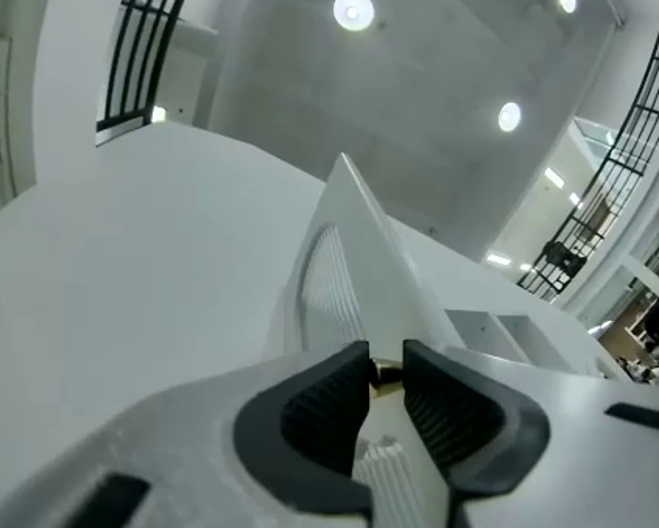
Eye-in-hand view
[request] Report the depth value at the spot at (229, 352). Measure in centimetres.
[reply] about 60.6 cm
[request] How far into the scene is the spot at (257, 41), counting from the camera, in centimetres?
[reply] about 278.6 cm
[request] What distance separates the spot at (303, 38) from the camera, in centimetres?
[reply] about 288.4 cm
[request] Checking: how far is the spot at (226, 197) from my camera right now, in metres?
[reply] about 1.160 m
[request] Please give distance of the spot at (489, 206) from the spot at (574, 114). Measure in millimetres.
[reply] about 3168 mm
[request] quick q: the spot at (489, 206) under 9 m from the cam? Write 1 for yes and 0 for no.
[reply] 1
